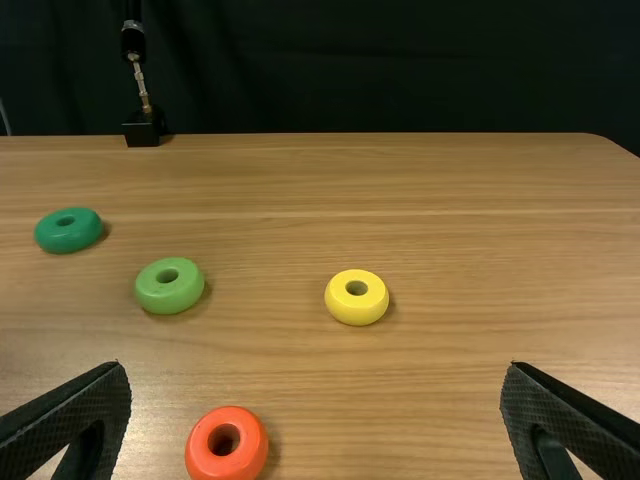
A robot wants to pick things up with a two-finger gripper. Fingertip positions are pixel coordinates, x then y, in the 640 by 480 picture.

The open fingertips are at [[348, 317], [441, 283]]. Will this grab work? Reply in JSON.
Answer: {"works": false, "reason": "finger_hits_object"}

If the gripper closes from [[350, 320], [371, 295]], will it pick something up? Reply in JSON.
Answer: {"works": false, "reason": "too_narrow"}

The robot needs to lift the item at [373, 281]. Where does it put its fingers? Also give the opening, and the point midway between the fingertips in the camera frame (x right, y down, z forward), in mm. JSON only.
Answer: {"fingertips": [[312, 299], [400, 309]], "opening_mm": 69, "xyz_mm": [33, 49, 304]}

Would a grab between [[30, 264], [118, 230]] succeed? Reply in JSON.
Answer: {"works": false, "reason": "slips"}

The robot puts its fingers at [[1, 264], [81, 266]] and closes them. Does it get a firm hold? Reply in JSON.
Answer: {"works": false, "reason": "misses"}

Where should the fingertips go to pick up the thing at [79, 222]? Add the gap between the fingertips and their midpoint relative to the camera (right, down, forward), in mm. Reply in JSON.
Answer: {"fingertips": [[25, 250], [113, 221]], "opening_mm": 79, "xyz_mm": [-238, -6, 378]}

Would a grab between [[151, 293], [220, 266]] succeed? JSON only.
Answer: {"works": false, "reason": "finger_hits_object"}

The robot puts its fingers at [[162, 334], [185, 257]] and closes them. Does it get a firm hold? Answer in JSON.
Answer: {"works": true}

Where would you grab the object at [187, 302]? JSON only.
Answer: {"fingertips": [[123, 307], [216, 278]]}

